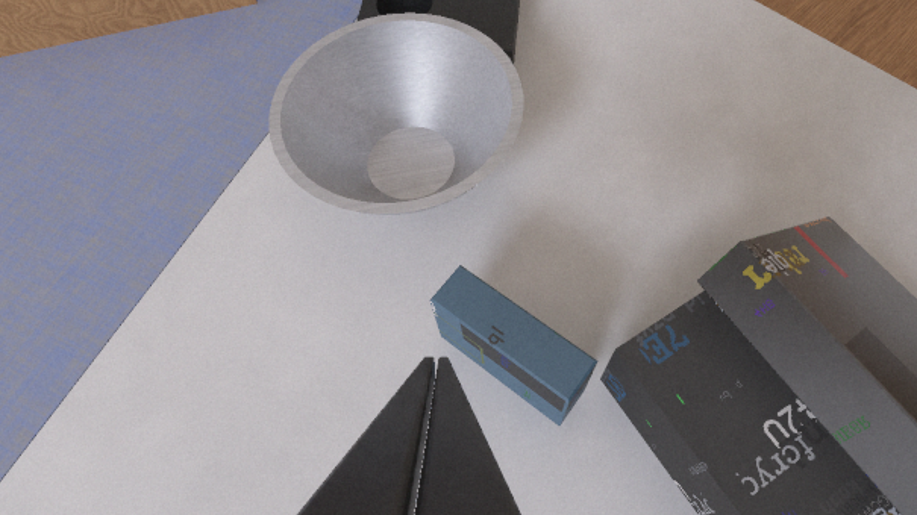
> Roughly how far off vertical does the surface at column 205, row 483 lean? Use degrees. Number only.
90
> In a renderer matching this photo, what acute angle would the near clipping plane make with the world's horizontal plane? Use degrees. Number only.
26
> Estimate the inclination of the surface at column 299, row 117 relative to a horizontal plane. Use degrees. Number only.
60
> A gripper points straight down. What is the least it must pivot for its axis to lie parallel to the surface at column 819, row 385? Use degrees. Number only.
37
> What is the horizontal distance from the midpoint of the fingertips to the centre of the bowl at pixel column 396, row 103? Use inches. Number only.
4.4
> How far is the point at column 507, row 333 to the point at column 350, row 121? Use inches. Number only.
4.7
